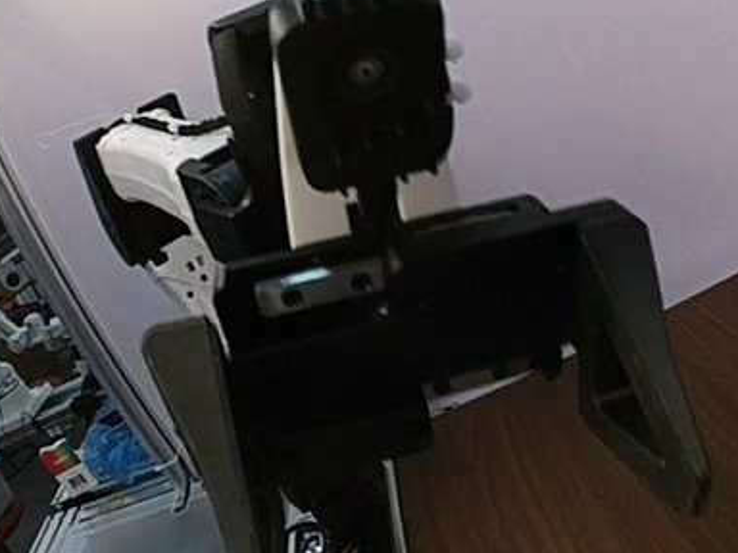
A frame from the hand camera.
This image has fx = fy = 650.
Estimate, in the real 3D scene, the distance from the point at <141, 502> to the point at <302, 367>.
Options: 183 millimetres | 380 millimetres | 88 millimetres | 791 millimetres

791 millimetres

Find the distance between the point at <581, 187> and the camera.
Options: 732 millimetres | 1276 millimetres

732 millimetres

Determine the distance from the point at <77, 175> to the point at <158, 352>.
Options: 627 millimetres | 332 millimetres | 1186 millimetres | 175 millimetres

627 millimetres

